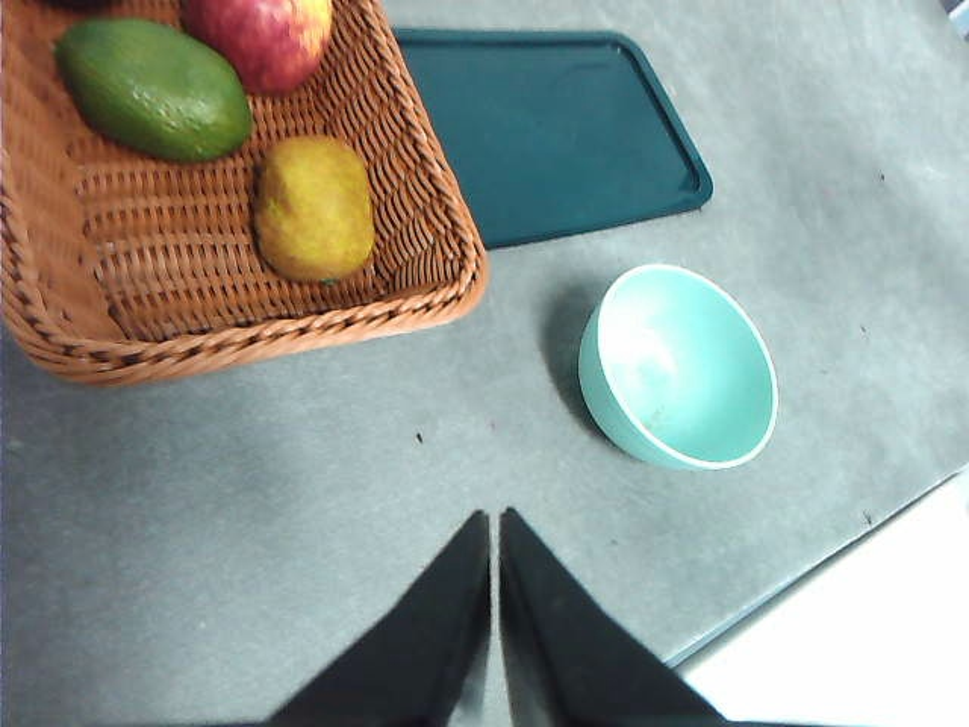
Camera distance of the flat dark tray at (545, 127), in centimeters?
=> ~48 cm
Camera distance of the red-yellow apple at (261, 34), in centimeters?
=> ~33 cm
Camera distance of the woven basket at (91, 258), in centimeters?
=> ~30 cm
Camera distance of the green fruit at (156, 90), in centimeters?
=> ~30 cm
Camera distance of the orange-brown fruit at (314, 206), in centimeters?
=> ~31 cm
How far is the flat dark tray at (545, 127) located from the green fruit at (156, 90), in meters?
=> ~0.26 m
